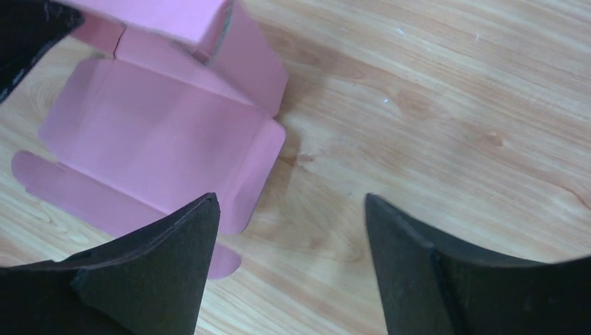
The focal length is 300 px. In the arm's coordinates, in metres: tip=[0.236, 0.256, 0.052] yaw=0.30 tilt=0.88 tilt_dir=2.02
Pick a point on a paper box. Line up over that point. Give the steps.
Paper box: at (164, 136)
Spot straight below the gripper: (295, 193)
Gap right in the picture ≈ -0.084 m
Gap up in the picture ≈ 0.037 m
Picture right, in the arm's axes = (cos(yaw), sin(yaw)) = (cos(0.30), sin(0.30)) = (0.955, 0.296)
Picture up, in the arm's axes = (-sin(yaw), cos(yaw)) = (-0.296, 0.955)
Move = gap right * picture right + gap up * picture up = -0.084 * (0.955, 0.296) + 0.037 * (-0.296, 0.955) = (-0.091, 0.010) m
New position = tip + move = (0.236, 0.256) + (-0.091, 0.010) = (0.145, 0.266) m
Length of the move = sqrt((-0.091)^2 + 0.010^2) = 0.092 m
Already lined up (within 0.02 m)? 0.092 >= 0.02, so no
